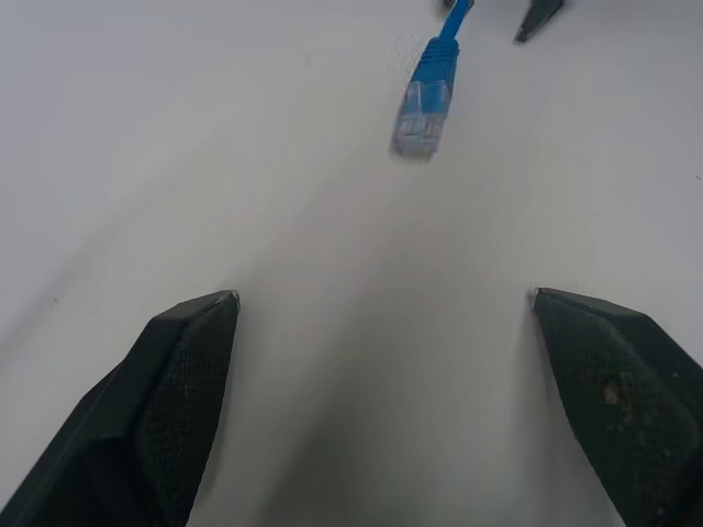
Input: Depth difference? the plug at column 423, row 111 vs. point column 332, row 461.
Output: The range offset of the plug at column 423, row 111 beyond point column 332, row 461 is 3.4 centimetres.
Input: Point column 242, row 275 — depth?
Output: The range from the camera to point column 242, row 275 is 10.7 centimetres.
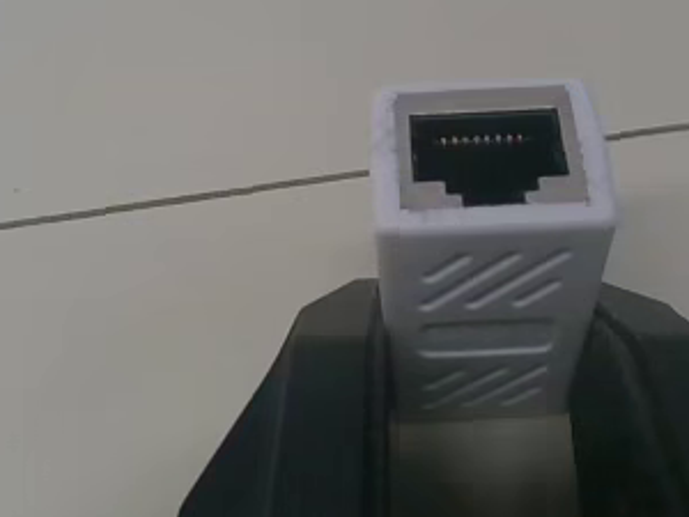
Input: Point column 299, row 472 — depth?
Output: The range from the camera to point column 299, row 472 is 6.6 centimetres.
